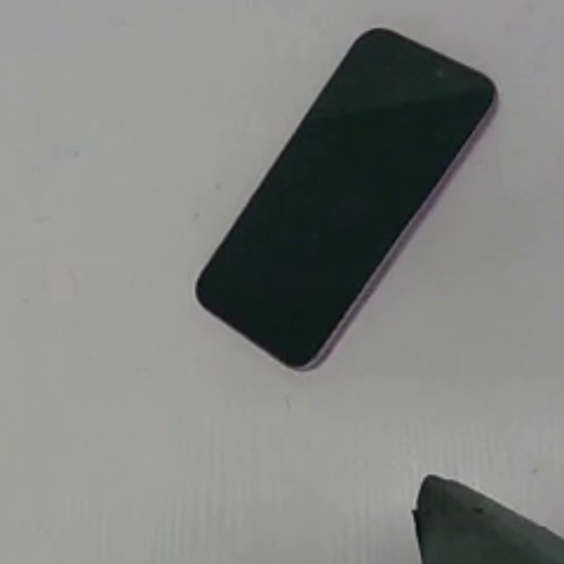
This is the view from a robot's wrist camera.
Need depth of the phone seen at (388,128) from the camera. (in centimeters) About 39.2 centimeters.
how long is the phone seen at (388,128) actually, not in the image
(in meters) About 0.145 meters.
